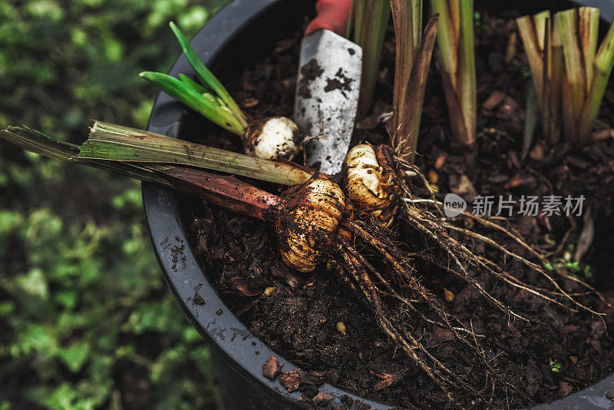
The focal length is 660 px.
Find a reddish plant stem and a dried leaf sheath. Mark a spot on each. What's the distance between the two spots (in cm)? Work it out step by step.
Reddish plant stem: at (220, 190), depth ≈ 50.4 cm
Dried leaf sheath: at (184, 153), depth ≈ 51.1 cm
Difference across the image ≈ 4.0 cm
Depth difference = 51.1 - 50.4 = 0.7 cm
Straight-line distance = √(difference across the image² + depth difference²) = √(4.0² + 0.7²) = 4.1 cm
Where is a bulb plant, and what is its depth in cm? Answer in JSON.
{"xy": [227, 107], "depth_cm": 55.4}
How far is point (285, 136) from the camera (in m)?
0.539
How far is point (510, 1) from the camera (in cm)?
63.0
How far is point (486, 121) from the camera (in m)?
0.616
